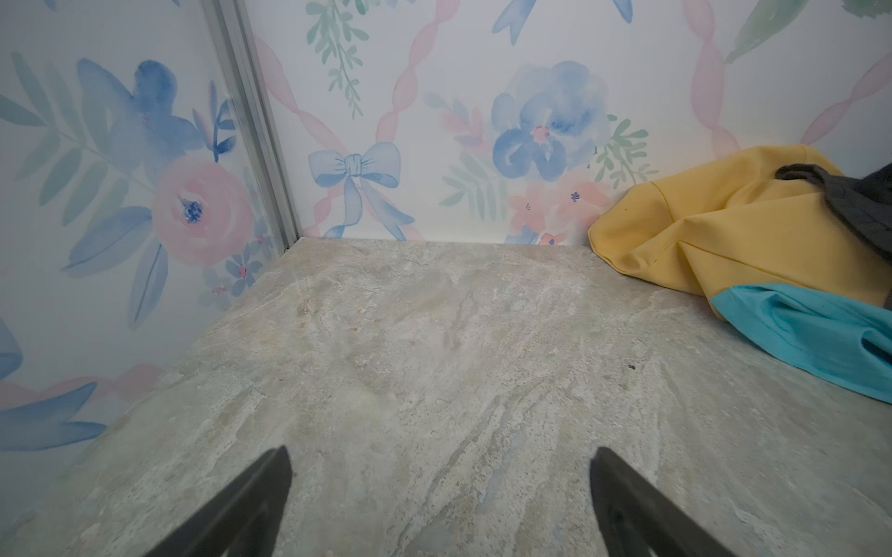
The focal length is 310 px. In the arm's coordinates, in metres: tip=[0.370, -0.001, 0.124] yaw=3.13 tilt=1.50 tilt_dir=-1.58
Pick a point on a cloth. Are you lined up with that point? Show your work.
Cloth: pixel (711, 229)
Where the gripper would land if lowered vertically: below the picture
Gap right in the picture ≈ 0.285 m
Gap up in the picture ≈ 0.246 m
Picture right, in the arm's axes = (cos(yaw), sin(yaw)) = (cos(3.13), sin(3.13)) = (-1.000, 0.012)
Picture up, in the arm's axes = (-sin(yaw), cos(yaw)) = (-0.012, -1.000)
Move = gap right × picture right + gap up × picture up = 0.285 × (-1.000, 0.012) + 0.246 × (-0.012, -1.000) = (-0.288, -0.243) m
New position = tip + move = (0.370, -0.001) + (-0.288, -0.243) = (0.082, -0.244) m
Distance to move = √((-0.288)² + (-0.243)²) = 0.377 m
Lined up (within 0.02 m)? 0.377 ≥ 0.02, so no
